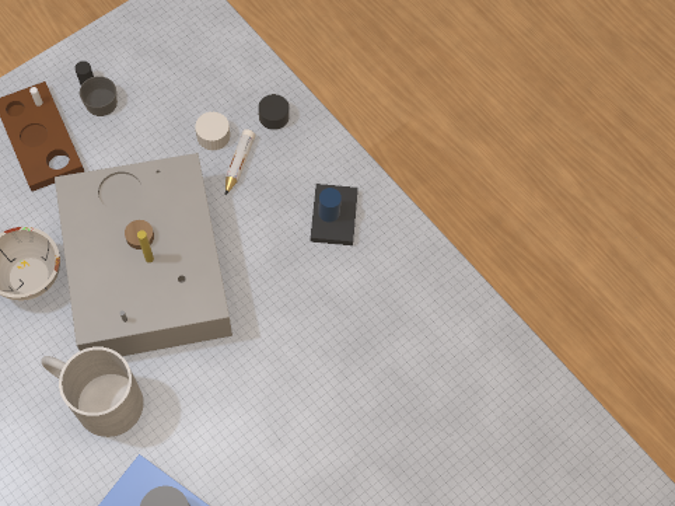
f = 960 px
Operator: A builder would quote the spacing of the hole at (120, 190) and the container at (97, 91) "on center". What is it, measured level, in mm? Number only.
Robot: 161
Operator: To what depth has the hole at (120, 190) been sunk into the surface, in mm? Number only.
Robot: 5
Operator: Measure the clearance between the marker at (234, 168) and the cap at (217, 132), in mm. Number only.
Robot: 14
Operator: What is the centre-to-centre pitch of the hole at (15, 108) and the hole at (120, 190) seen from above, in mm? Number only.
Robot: 198
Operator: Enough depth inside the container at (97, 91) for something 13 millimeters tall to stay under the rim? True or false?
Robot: True
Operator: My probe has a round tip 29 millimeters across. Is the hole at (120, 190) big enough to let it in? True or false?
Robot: True
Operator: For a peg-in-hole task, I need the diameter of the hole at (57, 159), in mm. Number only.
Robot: 28
